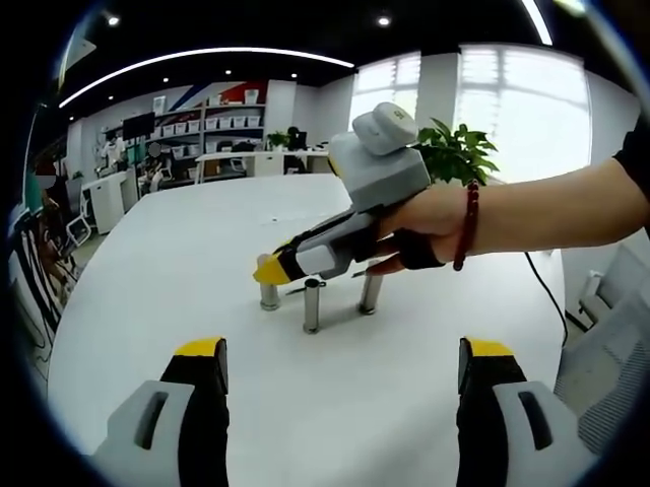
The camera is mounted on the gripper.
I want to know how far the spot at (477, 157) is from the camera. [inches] 24.4 in.
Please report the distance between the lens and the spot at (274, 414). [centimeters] 12.6 cm.
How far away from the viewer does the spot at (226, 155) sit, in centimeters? 262.4 cm.
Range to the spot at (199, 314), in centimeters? 20.5 cm.
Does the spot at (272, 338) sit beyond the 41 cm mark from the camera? No.
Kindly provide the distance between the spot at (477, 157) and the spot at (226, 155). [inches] 122.0 in.
